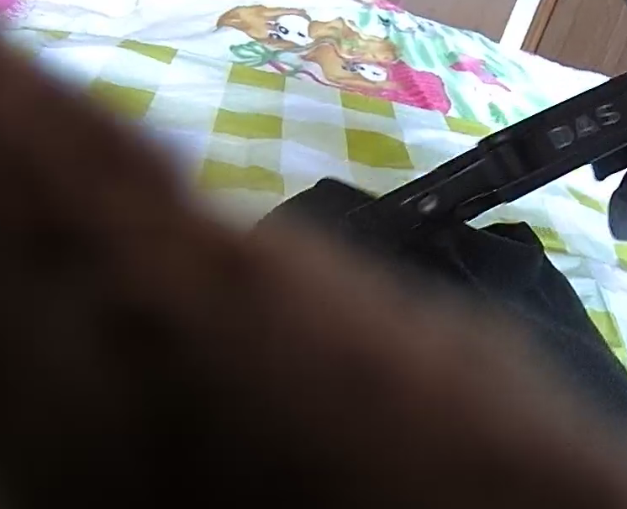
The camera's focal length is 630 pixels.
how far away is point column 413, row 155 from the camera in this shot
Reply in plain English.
Point column 413, row 155 has a depth from the camera of 54.2 cm.
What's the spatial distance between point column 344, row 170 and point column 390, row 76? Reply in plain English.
In the real scene, point column 344, row 170 and point column 390, row 76 are separated by 32.7 cm, point to point.
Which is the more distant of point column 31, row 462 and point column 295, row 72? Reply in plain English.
Comparing point column 31, row 462 with point column 295, row 72, the object at greater depth is point column 295, row 72.
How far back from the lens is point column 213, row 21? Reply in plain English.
Point column 213, row 21 appears at a camera distance of 77.8 cm.
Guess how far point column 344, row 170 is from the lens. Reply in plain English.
Point column 344, row 170 appears at a camera distance of 48.7 cm.
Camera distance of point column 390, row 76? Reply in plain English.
Measured from the camera, point column 390, row 76 is 76.5 cm away.
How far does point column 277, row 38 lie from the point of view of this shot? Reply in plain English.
The estimated depth of point column 277, row 38 from the camera is 77.3 cm.
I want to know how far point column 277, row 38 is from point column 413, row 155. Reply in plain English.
The estimated distance from point column 413, row 155 to point column 277, row 38 is 32.9 cm.
